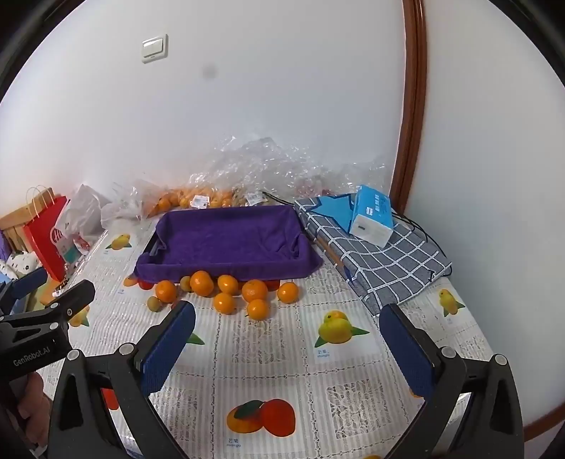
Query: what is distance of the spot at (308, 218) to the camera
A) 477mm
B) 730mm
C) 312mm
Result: A)
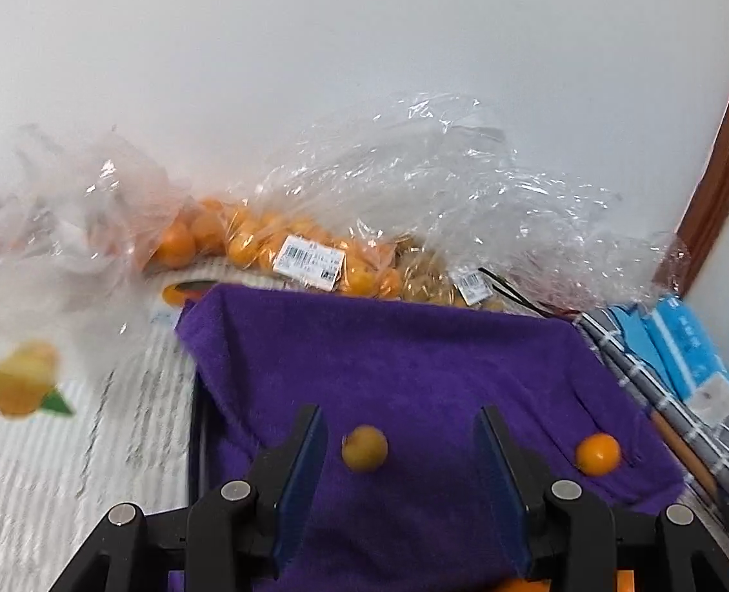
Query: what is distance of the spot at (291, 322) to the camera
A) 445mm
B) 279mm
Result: B)
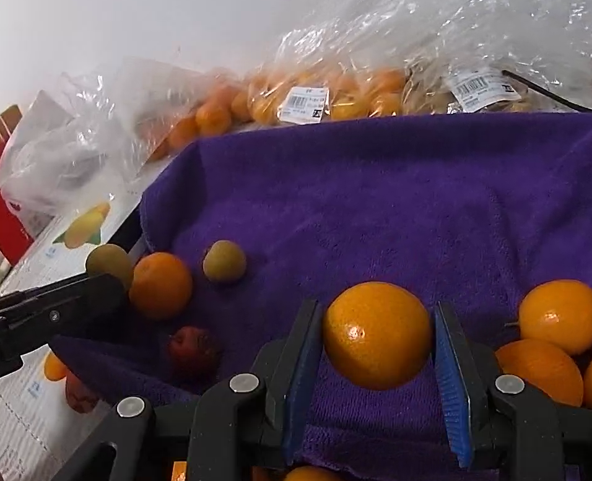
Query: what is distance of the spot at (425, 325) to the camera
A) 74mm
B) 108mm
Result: B)
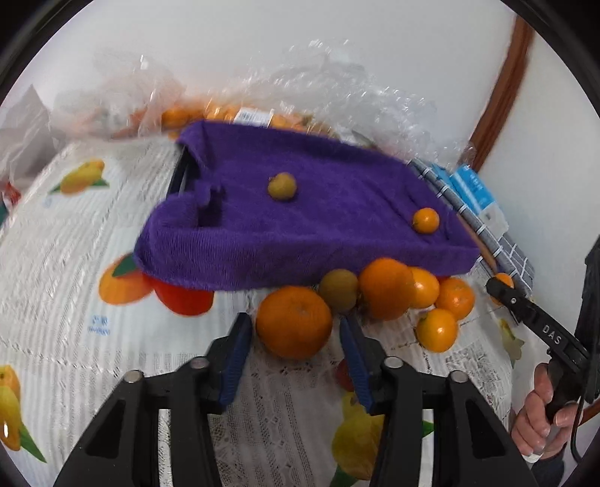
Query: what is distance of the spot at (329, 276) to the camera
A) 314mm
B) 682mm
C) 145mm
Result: C)
